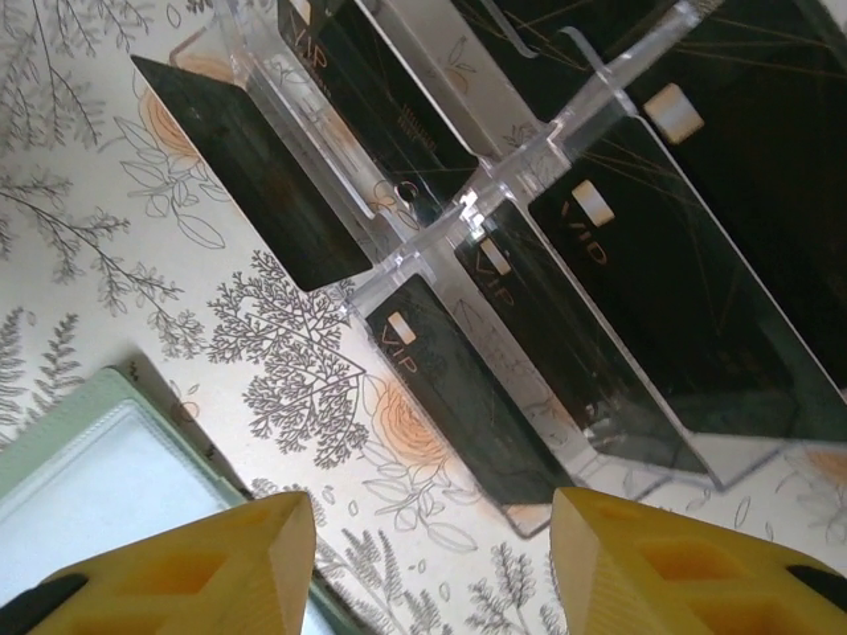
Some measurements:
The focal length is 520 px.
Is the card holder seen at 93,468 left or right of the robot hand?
left
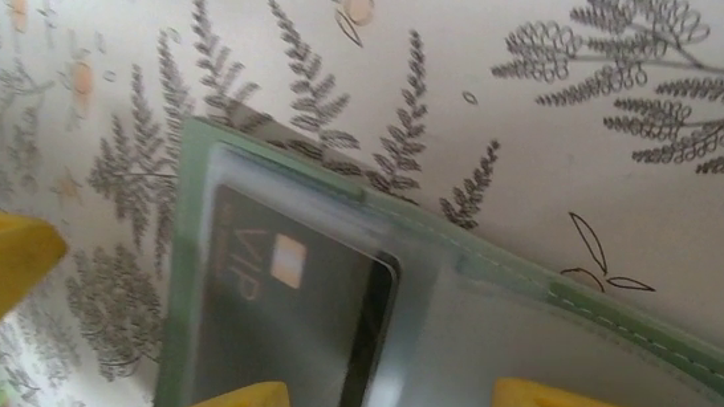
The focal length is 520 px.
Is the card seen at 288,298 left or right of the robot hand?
left
